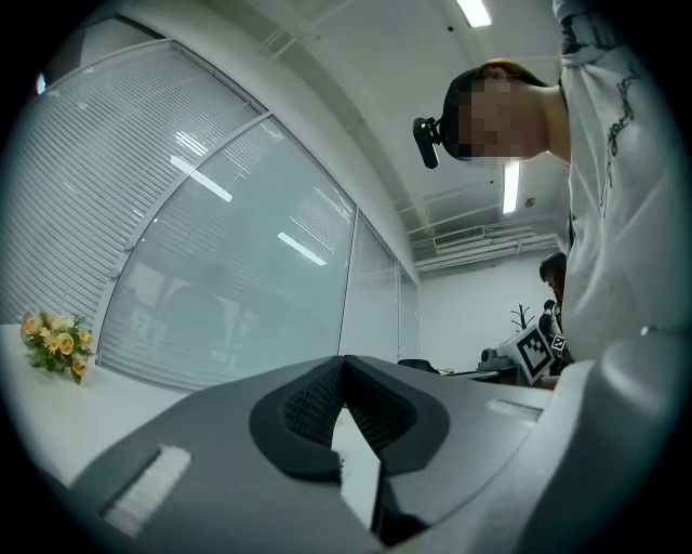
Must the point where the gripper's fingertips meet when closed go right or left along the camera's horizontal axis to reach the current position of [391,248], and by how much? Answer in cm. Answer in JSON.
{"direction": "right", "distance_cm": 60.0}

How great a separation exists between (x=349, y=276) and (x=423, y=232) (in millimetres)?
2549

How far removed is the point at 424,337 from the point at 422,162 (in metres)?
2.827

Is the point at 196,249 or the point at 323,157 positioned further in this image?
the point at 323,157

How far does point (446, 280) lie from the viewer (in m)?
2.960

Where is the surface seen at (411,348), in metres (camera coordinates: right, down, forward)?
(0.938, 1.067, 2.145)

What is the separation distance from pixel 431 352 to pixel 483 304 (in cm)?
126.9

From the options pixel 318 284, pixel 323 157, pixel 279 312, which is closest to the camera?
pixel 279 312

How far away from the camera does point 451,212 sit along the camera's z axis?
2546mm

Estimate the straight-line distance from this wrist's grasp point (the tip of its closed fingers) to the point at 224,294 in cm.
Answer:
63.0

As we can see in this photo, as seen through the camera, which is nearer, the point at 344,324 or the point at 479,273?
the point at 344,324

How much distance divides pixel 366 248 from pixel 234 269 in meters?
1.166

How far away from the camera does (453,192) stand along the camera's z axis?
220.1 centimetres

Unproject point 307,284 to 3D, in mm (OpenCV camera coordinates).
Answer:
(-213, 49, 881)

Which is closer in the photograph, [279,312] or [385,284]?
[279,312]

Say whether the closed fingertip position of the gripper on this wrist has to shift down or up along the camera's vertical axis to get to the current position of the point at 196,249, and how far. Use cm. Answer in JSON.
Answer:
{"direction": "up", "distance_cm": 14.7}

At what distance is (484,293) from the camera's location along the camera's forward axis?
2.451 m

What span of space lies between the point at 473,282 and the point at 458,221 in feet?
3.954

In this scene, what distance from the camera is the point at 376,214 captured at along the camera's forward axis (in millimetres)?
1902

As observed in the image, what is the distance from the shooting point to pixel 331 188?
1.239m

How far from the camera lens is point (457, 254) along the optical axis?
254.9cm

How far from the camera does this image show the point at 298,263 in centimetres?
85.8

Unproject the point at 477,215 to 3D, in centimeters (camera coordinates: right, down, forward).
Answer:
(243.2, -110.2, 245.6)

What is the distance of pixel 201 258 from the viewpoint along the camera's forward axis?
478 millimetres

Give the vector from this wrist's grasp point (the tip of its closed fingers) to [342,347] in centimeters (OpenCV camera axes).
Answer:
(-3.4, 40.9, 87.5)

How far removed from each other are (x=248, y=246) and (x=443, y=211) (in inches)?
120.91

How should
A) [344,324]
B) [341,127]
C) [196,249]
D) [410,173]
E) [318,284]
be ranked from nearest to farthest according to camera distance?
[196,249] < [318,284] < [344,324] < [341,127] < [410,173]
